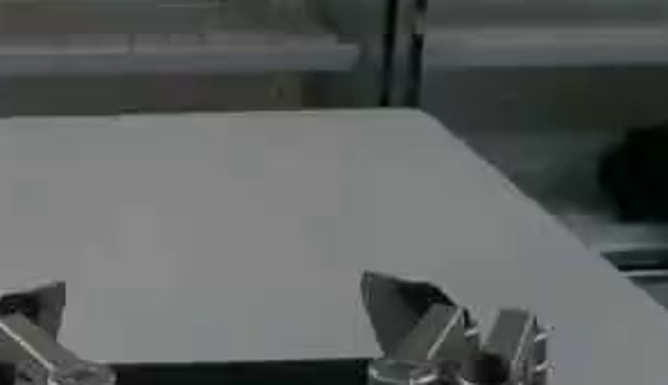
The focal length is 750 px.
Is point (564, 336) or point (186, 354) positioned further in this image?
point (564, 336)

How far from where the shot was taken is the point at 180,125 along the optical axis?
0.62 m

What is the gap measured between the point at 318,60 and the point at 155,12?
36.7cm

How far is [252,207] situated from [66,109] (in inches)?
44.37

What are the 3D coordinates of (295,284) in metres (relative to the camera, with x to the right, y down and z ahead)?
(-0.022, 0.047, 0.397)

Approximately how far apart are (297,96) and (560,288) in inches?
47.57

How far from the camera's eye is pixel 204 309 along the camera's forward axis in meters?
0.37

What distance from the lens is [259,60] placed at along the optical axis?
1192mm

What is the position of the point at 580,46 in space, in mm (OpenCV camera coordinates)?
(406, -248, 1331)

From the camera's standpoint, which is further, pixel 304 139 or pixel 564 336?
pixel 304 139

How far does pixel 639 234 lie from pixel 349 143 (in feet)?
3.16

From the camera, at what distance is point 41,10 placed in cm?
134.7

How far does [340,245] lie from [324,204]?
0.06 meters

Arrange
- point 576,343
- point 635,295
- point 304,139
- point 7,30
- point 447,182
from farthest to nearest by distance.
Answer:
point 7,30 → point 304,139 → point 447,182 → point 635,295 → point 576,343

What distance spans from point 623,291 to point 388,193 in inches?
6.19

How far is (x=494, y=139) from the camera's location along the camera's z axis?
1756mm

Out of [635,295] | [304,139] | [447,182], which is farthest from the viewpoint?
[304,139]

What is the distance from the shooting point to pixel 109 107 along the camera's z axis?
4.906 ft

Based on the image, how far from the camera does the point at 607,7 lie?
1.64m

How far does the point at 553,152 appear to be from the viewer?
1789 millimetres

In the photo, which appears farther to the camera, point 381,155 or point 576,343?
point 381,155

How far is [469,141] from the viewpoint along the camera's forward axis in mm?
1744

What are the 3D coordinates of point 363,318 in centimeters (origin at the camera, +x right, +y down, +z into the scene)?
(1.2, 6.0, 37.4)
